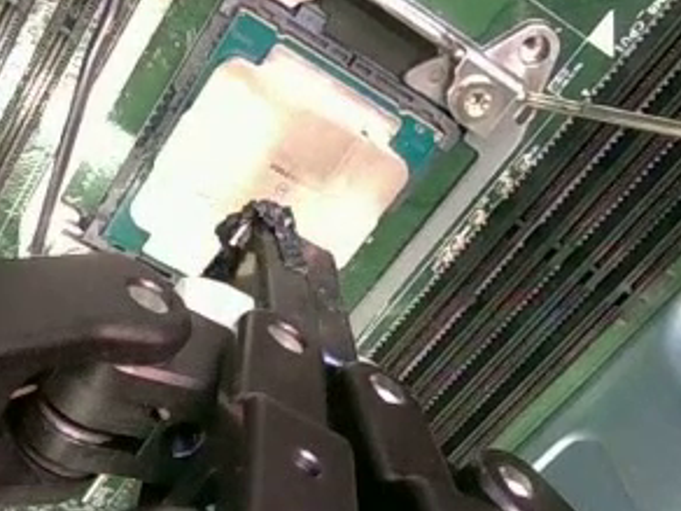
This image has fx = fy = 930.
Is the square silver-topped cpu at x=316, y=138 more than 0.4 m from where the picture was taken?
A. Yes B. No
B
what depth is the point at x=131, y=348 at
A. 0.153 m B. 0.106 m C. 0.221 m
B
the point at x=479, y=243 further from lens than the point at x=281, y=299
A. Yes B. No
A
